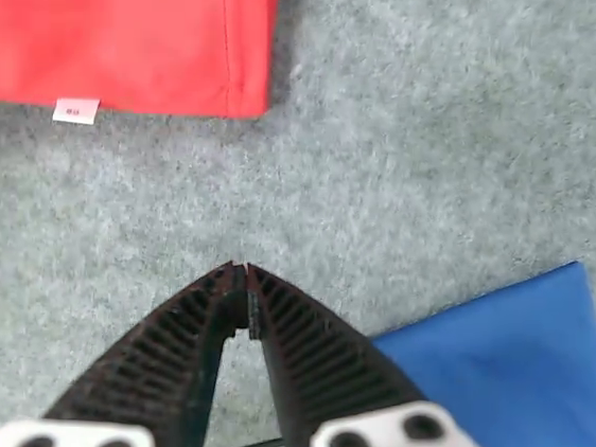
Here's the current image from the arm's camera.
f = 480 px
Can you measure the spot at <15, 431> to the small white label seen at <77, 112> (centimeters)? 14.4
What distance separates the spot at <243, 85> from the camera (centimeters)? 20.1
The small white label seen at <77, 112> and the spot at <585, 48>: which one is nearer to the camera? small white label seen at <77, 112>
